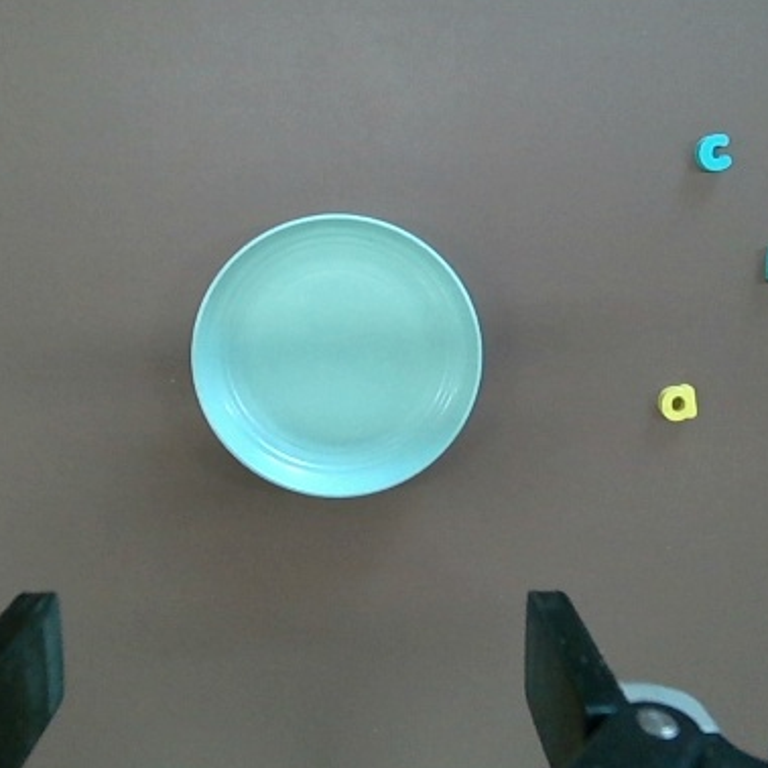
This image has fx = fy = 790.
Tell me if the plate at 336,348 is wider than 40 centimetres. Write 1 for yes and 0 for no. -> 0
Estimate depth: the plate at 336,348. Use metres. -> Relative to the camera, the plate at 336,348 sits at a depth of 0.555 metres.
